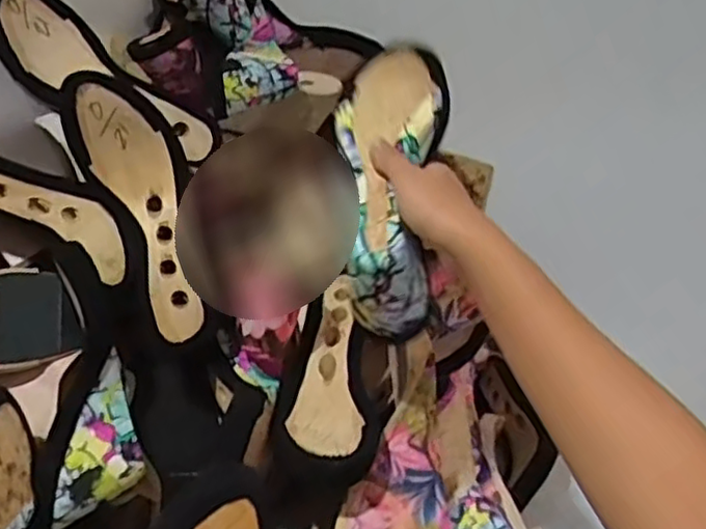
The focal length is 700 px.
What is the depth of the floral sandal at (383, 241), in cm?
52.6
